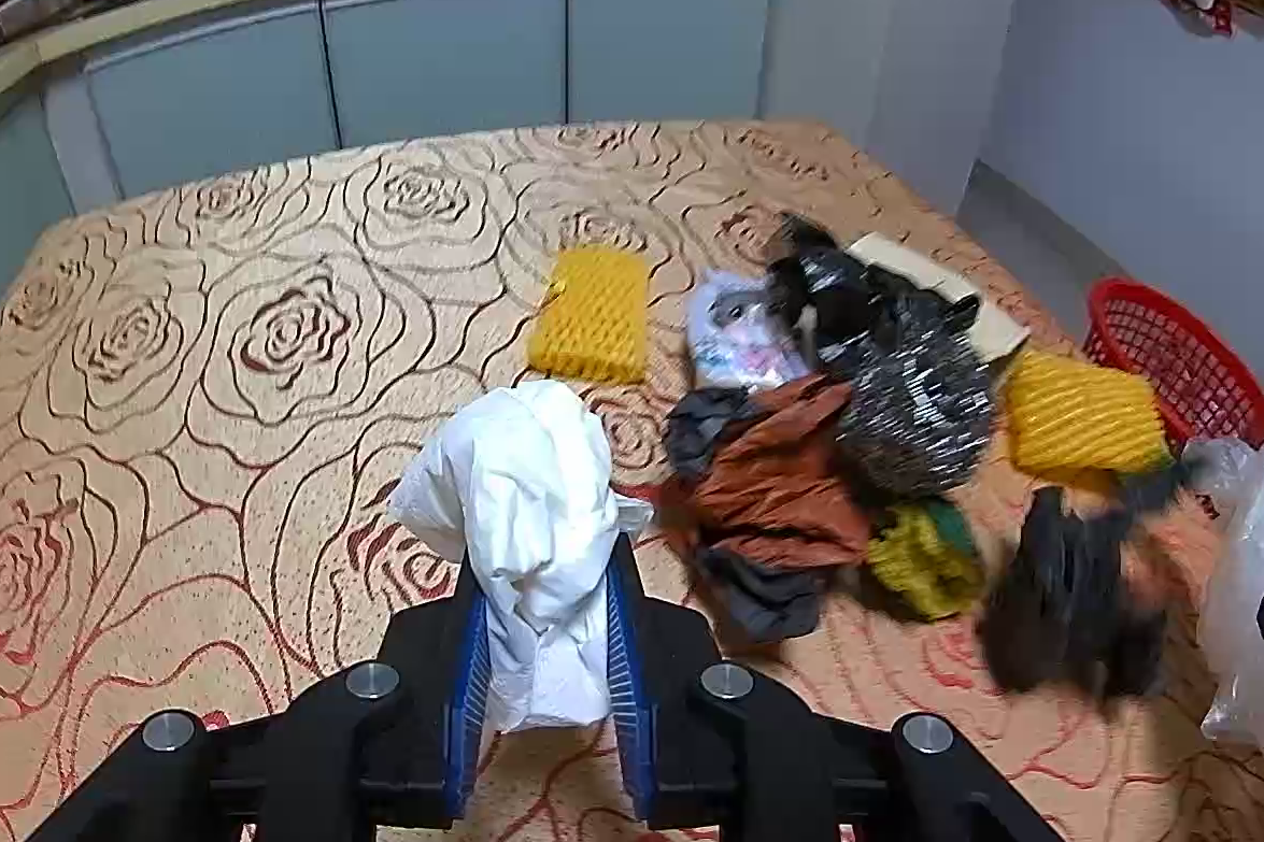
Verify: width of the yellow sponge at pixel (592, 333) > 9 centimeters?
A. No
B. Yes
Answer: A
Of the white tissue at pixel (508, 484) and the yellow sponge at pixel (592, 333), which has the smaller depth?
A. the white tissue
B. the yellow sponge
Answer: A
